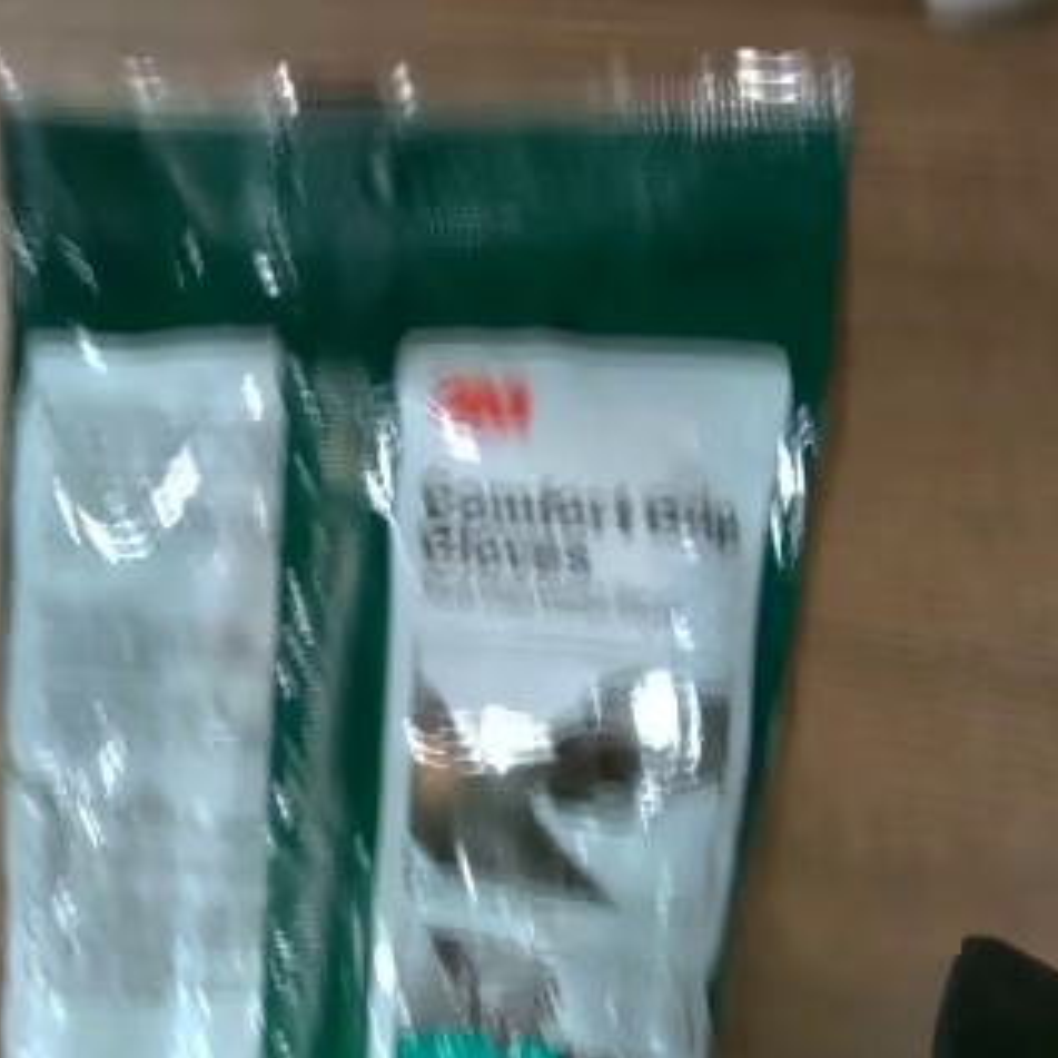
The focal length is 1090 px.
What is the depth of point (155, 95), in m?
0.19
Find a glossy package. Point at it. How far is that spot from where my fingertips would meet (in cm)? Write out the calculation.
Where the fingertips would meet: at (414, 989), depth ≈ 9.5 cm
Glossy package: at (422, 338), depth ≈ 17.8 cm
Forward = object depth - fingertip depth = 17.8 - 9.5 = 8.3 cm
Right of the fingertips ≈ 0.1 cm
Down from the fingertips ≈ -7.6 cm
Straight-line distance = √(forward² + right² + down²) = √(8.3² + 0.1² + (-7.6)²) = 11.3 cm
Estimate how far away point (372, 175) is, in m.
0.18
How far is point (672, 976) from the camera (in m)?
0.17
